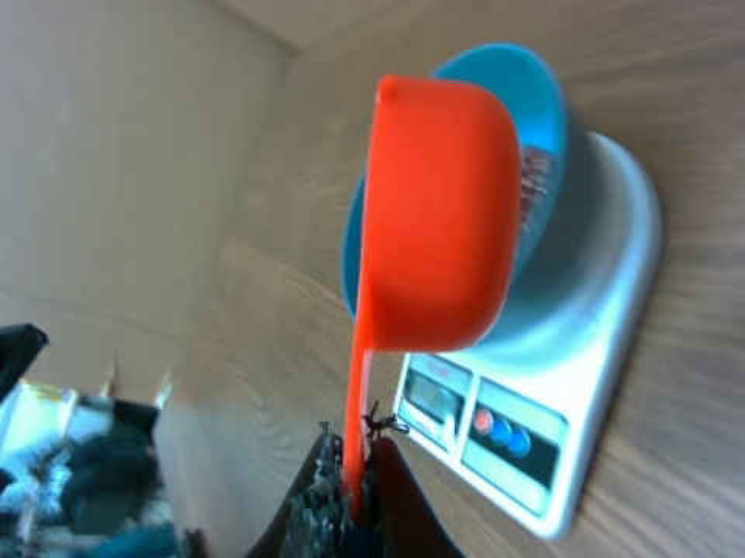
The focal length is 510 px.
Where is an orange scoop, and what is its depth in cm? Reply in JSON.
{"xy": [443, 172], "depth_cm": 9.2}
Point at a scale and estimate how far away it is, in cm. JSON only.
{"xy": [502, 403], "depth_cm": 29.0}
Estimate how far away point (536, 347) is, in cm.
27.3
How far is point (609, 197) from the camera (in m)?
0.241
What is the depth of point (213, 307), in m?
0.900
